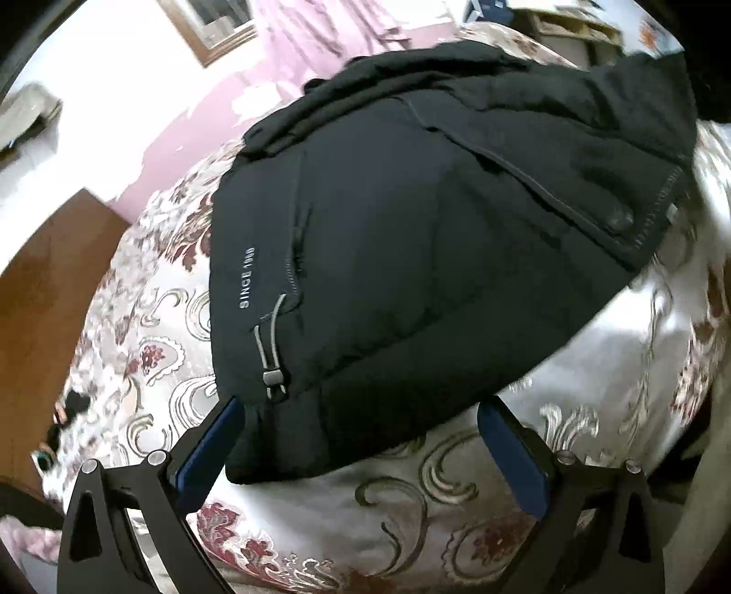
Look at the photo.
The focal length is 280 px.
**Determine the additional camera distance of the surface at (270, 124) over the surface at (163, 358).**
10.8 centimeters.

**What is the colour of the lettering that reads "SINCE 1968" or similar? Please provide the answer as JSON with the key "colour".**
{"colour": "white"}

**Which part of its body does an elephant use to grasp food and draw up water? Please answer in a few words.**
Its trunk

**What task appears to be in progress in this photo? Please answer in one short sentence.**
A gripper appears to be handling a garment laid on a patterned fabric surface.

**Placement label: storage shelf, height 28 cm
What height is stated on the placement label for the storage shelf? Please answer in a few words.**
28 cm

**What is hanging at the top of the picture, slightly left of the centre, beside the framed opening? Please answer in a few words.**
A pink curtain or cloth

